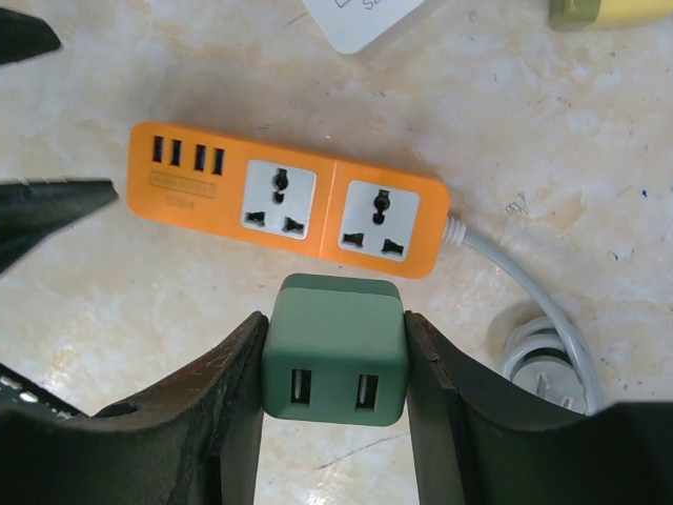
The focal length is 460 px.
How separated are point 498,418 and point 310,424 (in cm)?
24.2

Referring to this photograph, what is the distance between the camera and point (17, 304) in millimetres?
298

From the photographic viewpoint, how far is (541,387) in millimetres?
219

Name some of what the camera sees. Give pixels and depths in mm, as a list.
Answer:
- orange power strip [224, 189]: 224 mm

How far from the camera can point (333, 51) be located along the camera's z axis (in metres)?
0.228

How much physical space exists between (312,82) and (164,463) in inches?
8.26

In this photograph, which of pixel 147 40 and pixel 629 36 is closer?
pixel 629 36

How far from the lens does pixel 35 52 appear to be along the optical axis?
174 mm

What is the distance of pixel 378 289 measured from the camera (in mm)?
149

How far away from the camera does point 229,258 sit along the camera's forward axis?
0.266 metres

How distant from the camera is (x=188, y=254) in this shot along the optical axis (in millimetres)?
270

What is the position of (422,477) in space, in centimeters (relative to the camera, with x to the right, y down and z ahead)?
(2.1, 5.6, 11.2)

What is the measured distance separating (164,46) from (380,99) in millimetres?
117

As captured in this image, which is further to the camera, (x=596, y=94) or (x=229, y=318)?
(x=229, y=318)

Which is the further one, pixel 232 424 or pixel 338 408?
pixel 338 408

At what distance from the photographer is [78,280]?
0.938 ft

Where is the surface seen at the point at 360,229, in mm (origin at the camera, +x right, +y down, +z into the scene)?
(12, -11, 218)

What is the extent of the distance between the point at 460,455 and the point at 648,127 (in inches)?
8.37
